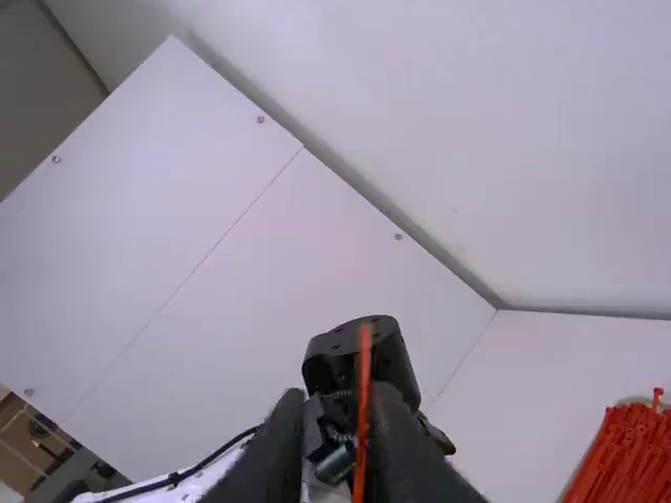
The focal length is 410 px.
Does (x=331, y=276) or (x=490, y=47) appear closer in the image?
(x=490, y=47)

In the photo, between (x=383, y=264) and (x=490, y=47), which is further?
(x=383, y=264)

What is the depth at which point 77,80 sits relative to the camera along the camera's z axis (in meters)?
1.587

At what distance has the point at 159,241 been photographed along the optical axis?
86.6 centimetres

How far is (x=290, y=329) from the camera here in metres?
0.895

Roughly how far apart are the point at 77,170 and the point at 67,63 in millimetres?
1006

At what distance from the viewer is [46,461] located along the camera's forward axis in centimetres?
228.4

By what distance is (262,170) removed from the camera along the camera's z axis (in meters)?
0.921

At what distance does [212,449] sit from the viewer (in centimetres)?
83.9

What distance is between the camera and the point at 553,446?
1.927 feet

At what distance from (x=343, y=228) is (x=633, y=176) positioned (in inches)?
22.56

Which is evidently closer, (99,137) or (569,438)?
(569,438)

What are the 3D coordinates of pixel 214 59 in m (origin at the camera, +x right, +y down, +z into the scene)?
(-0.310, -0.499, 1.033)

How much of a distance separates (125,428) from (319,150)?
0.746m

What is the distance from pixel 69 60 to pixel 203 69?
1.012m

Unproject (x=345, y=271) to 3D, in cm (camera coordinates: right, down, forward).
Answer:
(1.9, 3.5, 93.2)

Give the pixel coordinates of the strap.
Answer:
(362,418)

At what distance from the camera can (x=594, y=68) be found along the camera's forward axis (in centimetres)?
42.1
